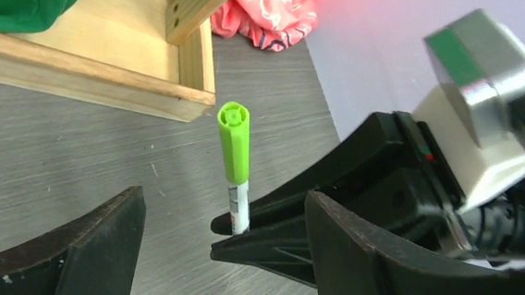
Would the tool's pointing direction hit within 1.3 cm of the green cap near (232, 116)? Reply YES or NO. NO.
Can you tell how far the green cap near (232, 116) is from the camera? Roughly 14 cm.
